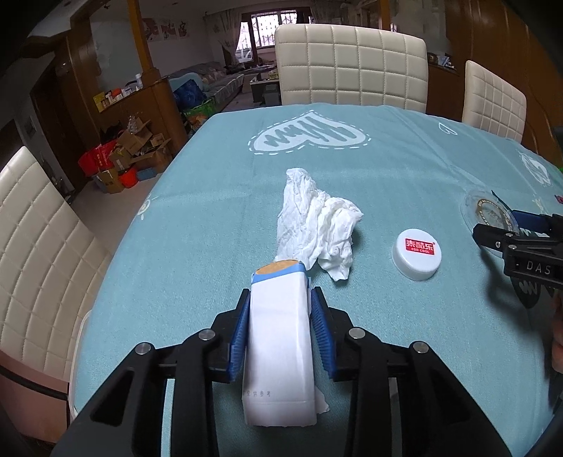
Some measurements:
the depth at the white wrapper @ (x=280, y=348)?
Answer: 9 cm.
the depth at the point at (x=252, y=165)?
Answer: 24 cm.
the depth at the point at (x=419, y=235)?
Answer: 14 cm.
